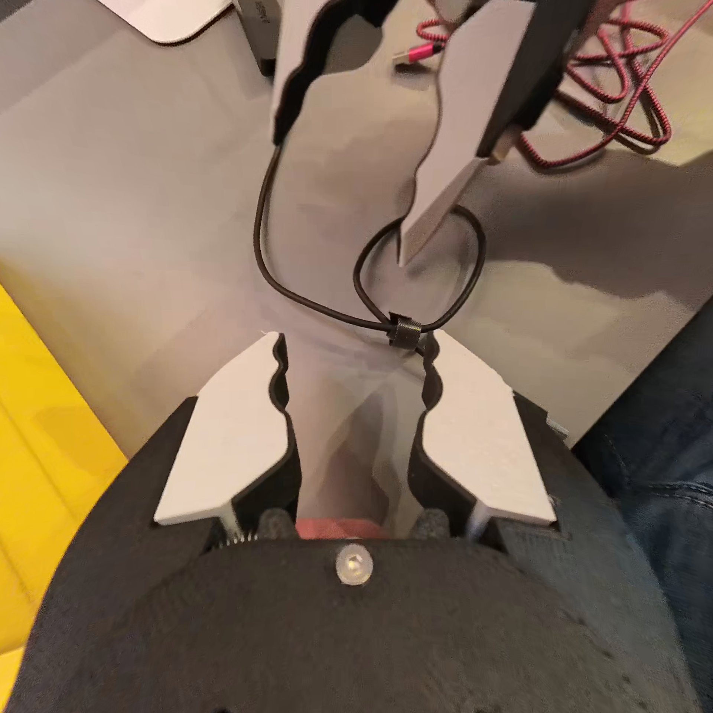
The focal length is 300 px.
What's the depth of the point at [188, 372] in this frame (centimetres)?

Looks like 18.2 cm.

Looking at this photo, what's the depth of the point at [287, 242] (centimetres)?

About 19.7 cm from the camera.

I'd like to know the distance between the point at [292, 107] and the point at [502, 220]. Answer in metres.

0.136 m or so.

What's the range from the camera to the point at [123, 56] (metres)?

The depth is 0.251 m.

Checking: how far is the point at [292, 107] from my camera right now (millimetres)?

Looks like 159 mm.

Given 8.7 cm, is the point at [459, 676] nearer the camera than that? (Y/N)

Y

